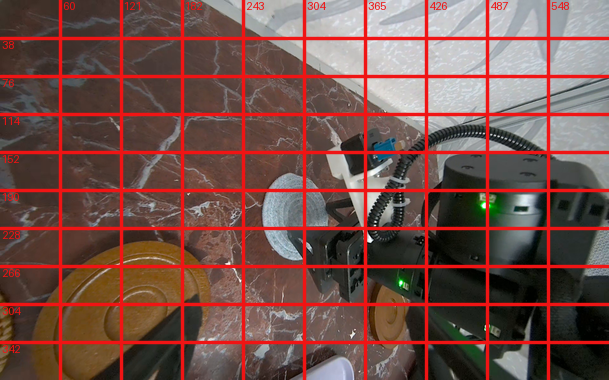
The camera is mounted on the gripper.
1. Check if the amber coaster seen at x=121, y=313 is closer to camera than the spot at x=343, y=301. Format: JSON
{"estimate": true}
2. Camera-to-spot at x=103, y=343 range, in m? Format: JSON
{"estimate_m": 0.161}
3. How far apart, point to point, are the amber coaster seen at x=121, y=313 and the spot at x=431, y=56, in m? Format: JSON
{"estimate_m": 0.541}
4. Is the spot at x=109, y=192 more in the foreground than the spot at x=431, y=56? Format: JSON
{"estimate": true}
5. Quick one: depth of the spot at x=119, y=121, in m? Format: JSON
{"estimate_m": 0.187}
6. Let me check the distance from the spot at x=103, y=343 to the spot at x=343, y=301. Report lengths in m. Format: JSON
{"estimate_m": 0.274}
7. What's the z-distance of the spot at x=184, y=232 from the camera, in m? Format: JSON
{"estimate_m": 0.208}
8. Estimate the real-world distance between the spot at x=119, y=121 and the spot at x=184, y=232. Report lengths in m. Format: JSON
{"estimate_m": 0.107}
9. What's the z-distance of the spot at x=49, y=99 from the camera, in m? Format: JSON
{"estimate_m": 0.163}
